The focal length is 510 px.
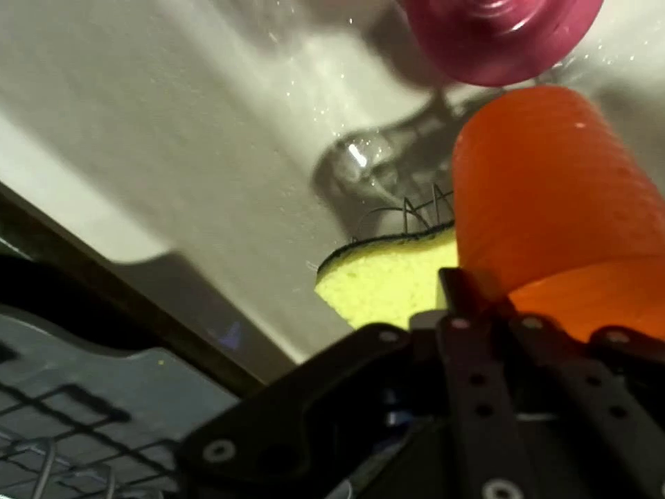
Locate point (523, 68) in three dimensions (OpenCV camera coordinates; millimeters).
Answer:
(127, -121, 331)

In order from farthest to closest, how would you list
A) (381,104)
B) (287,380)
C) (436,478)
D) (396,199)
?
(396,199), (381,104), (287,380), (436,478)

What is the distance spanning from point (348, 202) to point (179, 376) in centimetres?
23.0

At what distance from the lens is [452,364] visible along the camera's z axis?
101 millimetres

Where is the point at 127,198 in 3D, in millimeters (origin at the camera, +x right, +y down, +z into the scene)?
(-103, -26, 266)

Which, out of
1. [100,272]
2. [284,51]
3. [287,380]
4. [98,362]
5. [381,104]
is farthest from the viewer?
[381,104]

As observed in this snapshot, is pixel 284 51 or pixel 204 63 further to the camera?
pixel 284 51

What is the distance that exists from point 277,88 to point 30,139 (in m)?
0.185

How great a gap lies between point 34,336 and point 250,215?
14.9cm

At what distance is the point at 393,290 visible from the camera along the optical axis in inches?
11.75

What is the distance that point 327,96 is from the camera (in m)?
0.391

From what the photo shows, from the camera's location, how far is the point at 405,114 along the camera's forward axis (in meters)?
0.397

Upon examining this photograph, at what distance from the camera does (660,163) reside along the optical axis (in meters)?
0.319

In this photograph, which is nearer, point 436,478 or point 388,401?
point 436,478

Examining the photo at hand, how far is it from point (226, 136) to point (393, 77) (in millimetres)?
133

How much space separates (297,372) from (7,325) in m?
0.163

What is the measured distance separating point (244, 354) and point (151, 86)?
16.5cm

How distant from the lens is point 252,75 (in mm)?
370

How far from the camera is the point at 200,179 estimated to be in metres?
0.312

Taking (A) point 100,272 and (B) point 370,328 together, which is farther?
(A) point 100,272

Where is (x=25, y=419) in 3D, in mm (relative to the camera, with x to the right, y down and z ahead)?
(-157, 88, 275)

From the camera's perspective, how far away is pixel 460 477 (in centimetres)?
7.1

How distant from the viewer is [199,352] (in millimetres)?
290
